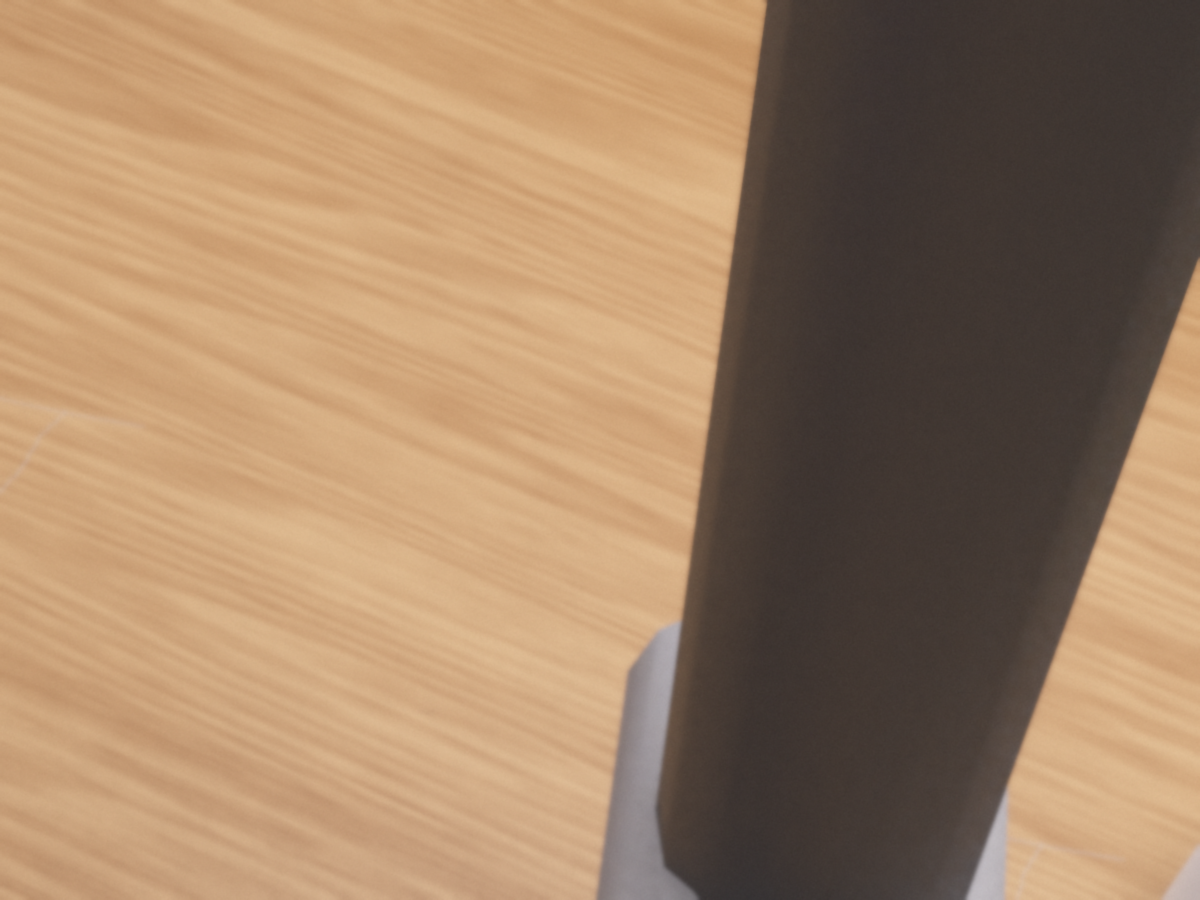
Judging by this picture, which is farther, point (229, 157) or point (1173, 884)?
point (229, 157)

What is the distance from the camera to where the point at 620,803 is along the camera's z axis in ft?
1.71

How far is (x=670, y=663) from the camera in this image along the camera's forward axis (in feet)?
1.72

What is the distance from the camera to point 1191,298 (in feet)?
2.70

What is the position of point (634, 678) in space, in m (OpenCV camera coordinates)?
(0.007, 0.049, 0.541)

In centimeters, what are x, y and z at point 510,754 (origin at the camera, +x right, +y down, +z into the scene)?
(-2.5, 8.3, 69.1)

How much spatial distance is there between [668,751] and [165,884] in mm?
226

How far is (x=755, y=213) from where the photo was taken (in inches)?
13.63

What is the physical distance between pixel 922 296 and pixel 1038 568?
7.0 centimetres

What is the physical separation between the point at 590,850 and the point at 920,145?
0.40m

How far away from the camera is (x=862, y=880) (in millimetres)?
450

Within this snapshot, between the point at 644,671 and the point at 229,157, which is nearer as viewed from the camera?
the point at 644,671

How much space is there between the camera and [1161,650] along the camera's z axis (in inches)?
29.05

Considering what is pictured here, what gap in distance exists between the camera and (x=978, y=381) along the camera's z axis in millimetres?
336

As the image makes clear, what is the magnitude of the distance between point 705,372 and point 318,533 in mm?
134

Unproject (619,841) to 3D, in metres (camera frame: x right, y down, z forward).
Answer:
(0.004, 0.080, 0.512)

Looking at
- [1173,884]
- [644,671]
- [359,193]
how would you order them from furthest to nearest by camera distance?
1. [359,193]
2. [1173,884]
3. [644,671]

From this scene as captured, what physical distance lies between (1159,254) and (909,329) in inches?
1.31

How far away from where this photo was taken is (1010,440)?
13.62 inches

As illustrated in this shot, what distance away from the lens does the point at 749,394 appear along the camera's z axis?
1.208 feet

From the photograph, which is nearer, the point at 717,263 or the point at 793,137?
the point at 793,137

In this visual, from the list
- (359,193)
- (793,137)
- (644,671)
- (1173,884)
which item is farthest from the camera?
(359,193)

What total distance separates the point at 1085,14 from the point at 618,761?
0.28 metres
